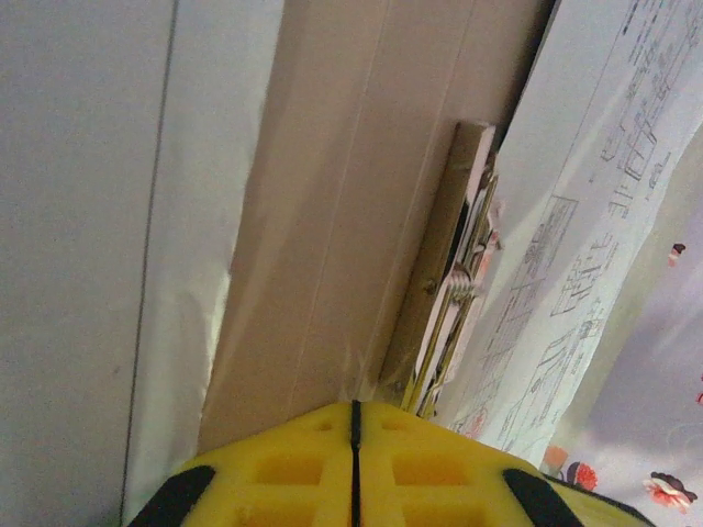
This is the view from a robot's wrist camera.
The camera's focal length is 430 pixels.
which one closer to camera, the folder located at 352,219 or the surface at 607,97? folder located at 352,219
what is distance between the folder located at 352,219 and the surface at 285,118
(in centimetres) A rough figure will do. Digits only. 2
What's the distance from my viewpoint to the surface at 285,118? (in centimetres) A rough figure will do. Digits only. 5
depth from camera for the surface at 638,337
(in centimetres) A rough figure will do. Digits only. 51
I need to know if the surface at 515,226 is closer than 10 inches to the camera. yes
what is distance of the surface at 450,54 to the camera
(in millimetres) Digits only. 71
